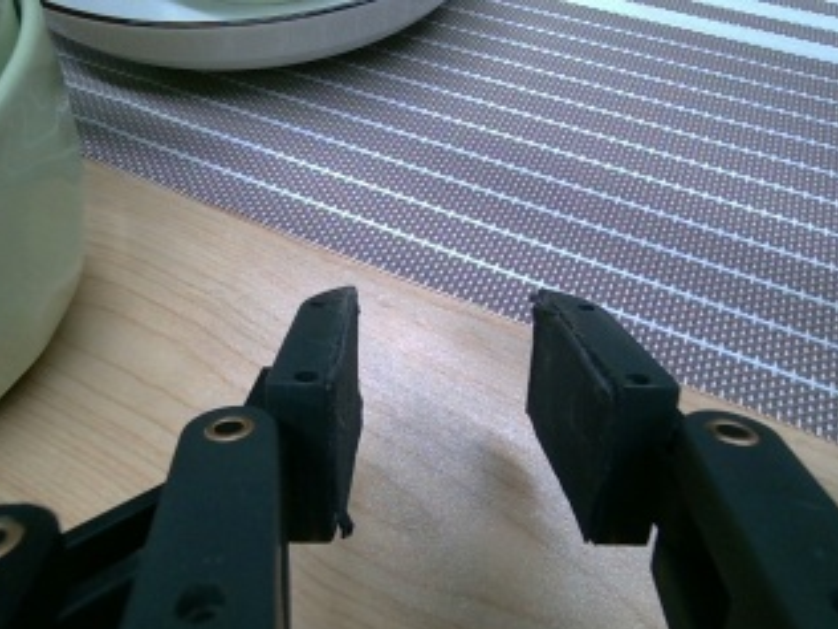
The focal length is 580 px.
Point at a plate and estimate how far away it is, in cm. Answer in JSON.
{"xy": [184, 33], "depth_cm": 15.4}
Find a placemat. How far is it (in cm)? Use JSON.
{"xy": [632, 152], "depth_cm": 17.2}
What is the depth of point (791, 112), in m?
0.183
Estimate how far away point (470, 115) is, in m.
0.182
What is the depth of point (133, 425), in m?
0.121
